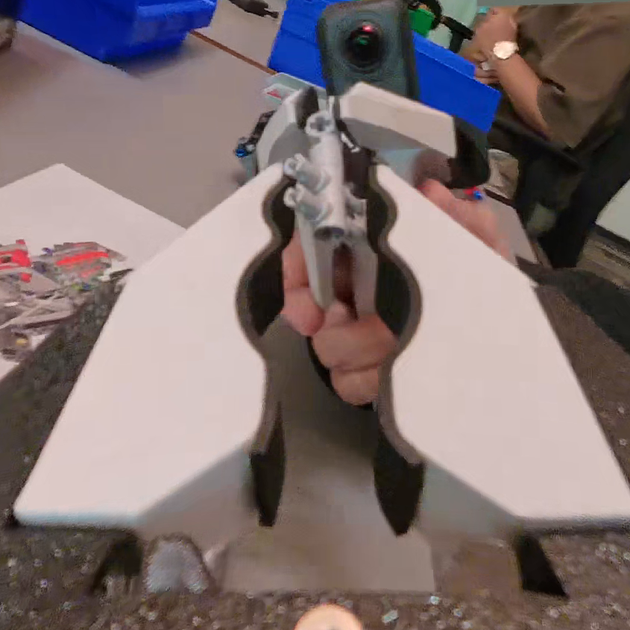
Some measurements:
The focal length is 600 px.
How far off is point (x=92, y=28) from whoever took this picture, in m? 0.465 m
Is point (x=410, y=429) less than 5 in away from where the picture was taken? Yes
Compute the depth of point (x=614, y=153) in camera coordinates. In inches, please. 47.9 in
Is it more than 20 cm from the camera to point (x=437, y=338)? No
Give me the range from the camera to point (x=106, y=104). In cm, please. 42.1 cm
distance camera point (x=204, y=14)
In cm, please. 59.0 cm
